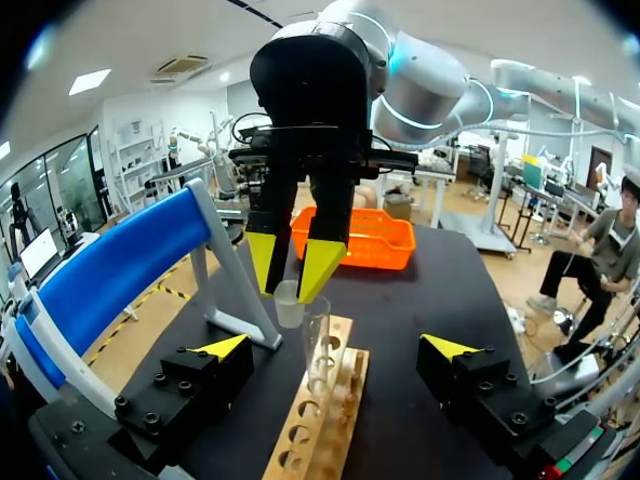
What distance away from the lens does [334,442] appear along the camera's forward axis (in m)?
0.193

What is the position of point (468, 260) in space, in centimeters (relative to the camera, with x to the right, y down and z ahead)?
(40.3, 4.9, 52.9)

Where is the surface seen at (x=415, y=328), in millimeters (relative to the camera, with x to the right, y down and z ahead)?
(169, 155, 360)

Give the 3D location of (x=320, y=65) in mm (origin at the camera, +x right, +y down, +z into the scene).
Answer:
(-1, -91, 94)

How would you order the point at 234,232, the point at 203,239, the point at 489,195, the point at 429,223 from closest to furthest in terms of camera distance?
the point at 203,239, the point at 234,232, the point at 429,223, the point at 489,195

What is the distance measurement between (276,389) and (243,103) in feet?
21.155

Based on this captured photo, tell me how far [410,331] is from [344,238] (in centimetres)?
31.7

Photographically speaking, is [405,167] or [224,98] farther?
[224,98]

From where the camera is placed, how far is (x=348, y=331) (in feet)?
0.896

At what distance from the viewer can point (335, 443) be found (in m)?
0.192

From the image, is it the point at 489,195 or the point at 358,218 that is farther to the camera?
the point at 489,195

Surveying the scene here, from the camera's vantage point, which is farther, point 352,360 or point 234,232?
point 234,232

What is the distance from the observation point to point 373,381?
282 millimetres

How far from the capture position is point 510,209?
3.010 metres

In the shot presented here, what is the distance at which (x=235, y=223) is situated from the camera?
266.8 cm

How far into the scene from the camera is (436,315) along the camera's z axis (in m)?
0.381

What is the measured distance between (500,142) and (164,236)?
2.564 metres

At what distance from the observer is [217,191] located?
9.843 feet

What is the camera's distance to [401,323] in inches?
14.74

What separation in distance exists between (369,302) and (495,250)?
226.0 cm

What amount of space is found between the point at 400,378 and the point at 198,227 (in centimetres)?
34.4

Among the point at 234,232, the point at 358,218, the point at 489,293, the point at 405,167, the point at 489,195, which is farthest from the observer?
the point at 489,195

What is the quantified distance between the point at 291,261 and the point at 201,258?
27.7 cm
